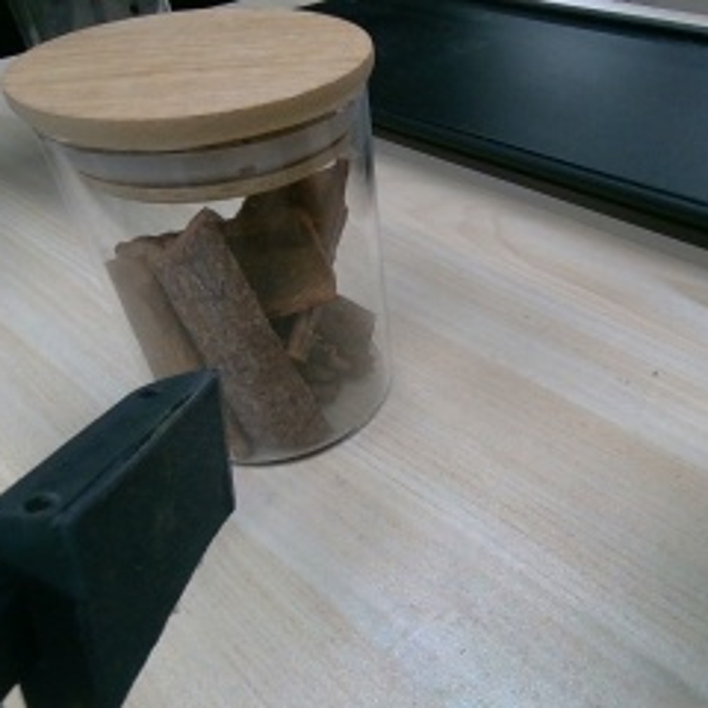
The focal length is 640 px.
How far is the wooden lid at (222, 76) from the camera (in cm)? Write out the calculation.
Real size ≈ 6.1 cm
Opposite edges: (7, 96), (369, 63)
Size in the image = √((369 − 7)² + (96 − 63)²) = 364 px
Depth = focal length × real size ÷ size in the image = 640 × 6.1 ÷ 364 = 10.7 cm
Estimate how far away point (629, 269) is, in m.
0.219
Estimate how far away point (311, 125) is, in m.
0.111
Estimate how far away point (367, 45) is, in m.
0.124
